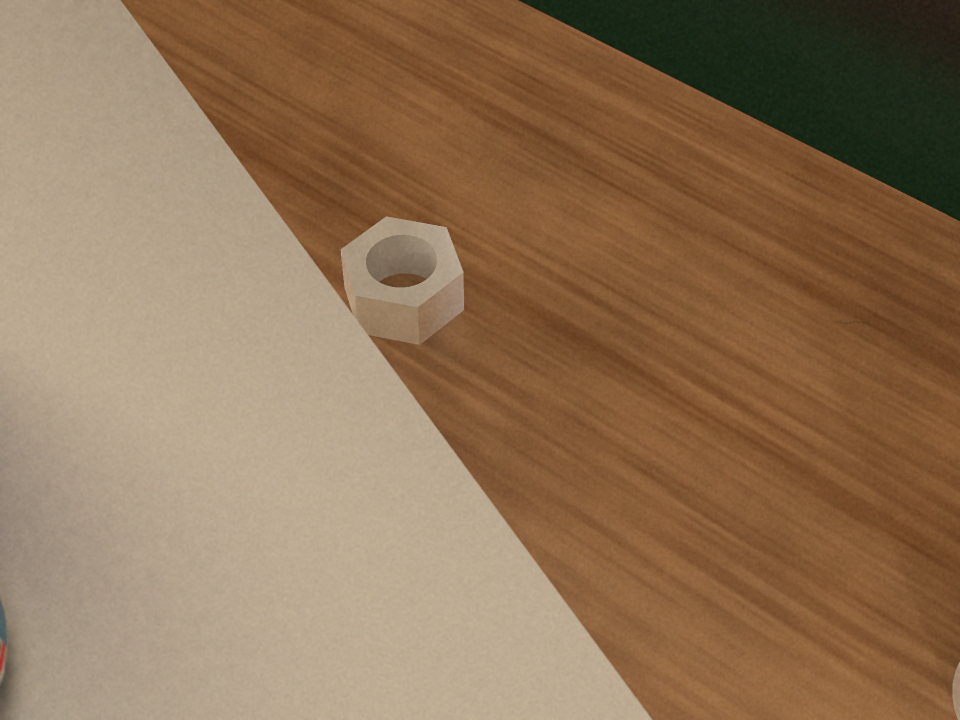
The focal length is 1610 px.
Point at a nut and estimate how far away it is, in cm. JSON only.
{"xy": [398, 257], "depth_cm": 57.7}
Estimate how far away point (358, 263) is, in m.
0.559
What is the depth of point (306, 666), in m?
0.284
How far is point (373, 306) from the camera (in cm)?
55.2
